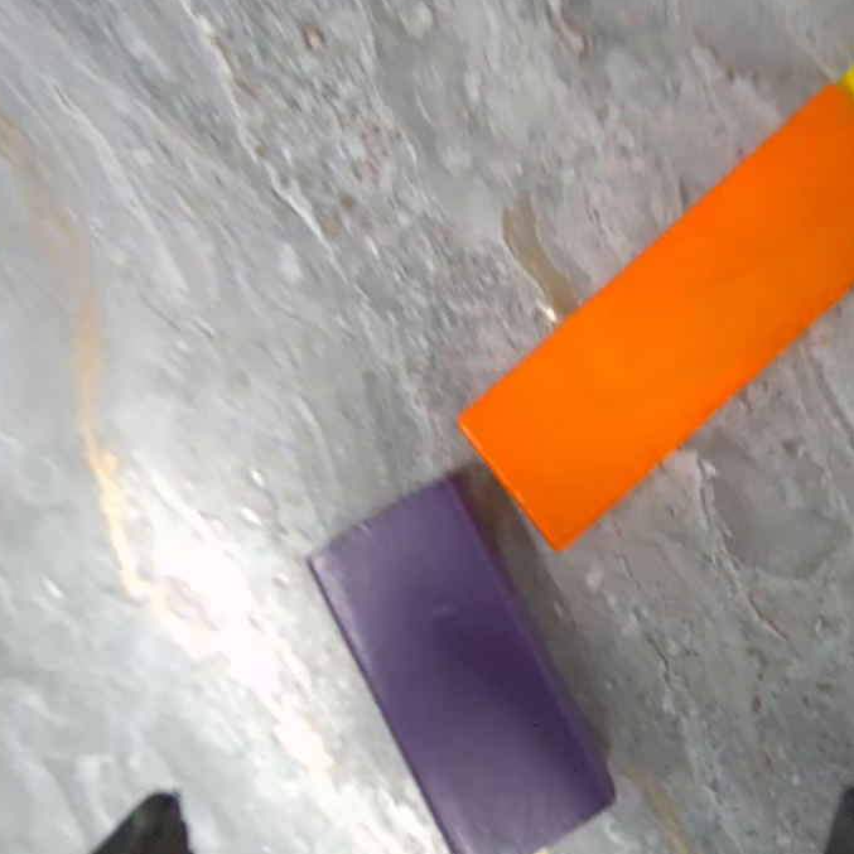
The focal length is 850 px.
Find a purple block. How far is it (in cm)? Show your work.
Location: (457, 669)
Endpoints: (386, 720), (538, 642)
Size in pixels = √((538 - 386)² + (720 - 642)²) = 171 px
Real size ≈ 2.9 cm
Distance from the camera = focal length · real size / size in pixels = 850 · 2.9 / 171 = 14.4 cm
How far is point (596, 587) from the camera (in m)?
0.16
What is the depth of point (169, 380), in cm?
16.5
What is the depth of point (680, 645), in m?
0.16
